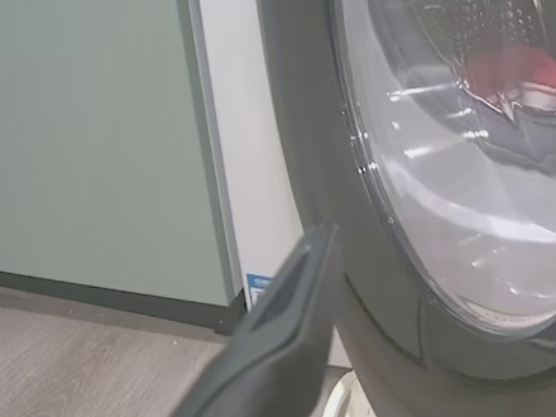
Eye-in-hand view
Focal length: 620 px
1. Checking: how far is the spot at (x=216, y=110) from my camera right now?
24.2 in
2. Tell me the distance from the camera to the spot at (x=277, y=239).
26.3 in
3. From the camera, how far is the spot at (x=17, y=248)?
33.3 in
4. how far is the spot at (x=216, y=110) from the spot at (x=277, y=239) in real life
5.6 in
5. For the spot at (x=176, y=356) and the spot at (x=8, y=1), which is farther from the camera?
the spot at (x=176, y=356)
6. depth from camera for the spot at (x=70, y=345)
35.2 in
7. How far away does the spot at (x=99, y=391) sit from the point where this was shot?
32.3 in
